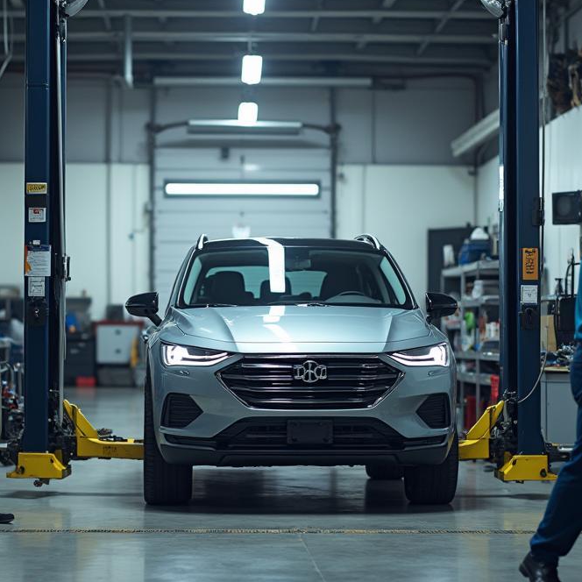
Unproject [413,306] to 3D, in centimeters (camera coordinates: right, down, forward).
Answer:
(76, 10, 785)

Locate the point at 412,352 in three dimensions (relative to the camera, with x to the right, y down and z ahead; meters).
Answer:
(0.67, 0.34, 6.92)

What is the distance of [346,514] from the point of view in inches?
274

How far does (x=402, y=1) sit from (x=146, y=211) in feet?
23.0

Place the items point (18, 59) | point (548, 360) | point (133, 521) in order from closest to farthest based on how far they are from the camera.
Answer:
point (133, 521)
point (548, 360)
point (18, 59)

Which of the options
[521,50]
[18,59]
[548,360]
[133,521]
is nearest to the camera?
[133,521]

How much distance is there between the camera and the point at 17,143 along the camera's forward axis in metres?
23.2

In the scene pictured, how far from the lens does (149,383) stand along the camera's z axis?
7.15 metres

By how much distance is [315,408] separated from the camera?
6.74m

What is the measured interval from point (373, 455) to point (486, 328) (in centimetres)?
594

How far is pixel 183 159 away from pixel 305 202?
7.91 ft

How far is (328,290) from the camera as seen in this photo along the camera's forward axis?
312 inches

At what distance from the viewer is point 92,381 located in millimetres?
22641

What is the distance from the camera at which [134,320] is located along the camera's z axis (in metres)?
23.2

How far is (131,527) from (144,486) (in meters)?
0.98

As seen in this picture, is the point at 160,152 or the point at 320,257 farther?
the point at 160,152

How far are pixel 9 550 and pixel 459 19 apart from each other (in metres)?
15.9

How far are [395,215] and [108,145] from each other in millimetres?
5528

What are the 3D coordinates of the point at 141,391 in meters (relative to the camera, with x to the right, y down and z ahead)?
(-2.48, 1.66, 20.69)

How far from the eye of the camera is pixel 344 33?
2008 cm

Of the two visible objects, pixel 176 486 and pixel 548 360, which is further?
pixel 548 360

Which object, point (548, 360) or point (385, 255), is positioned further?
point (548, 360)

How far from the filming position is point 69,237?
76.6 feet
